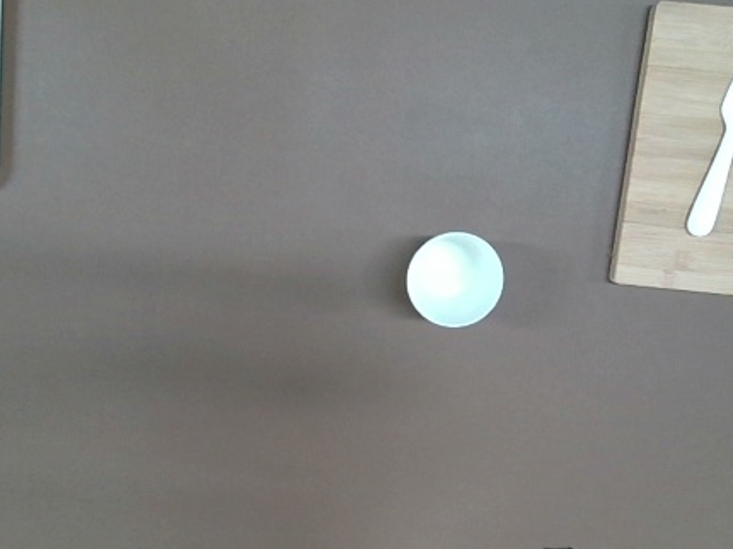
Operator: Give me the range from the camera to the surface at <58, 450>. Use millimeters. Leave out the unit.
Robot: 650
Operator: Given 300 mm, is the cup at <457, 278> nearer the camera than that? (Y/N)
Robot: N
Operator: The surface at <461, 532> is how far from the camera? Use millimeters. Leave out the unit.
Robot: 637
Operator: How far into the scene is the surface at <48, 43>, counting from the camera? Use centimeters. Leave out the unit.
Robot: 60
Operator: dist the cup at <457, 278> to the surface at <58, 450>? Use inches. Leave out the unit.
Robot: 17
